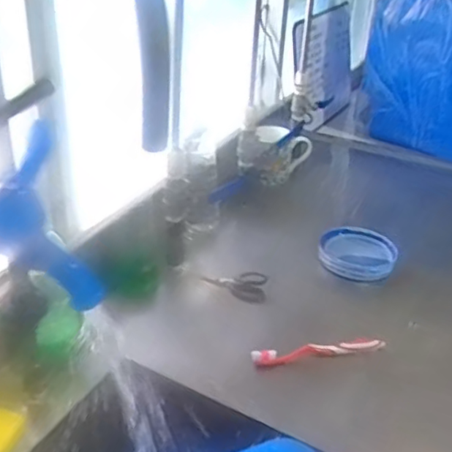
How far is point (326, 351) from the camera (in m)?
0.75
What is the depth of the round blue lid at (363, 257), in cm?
94.5
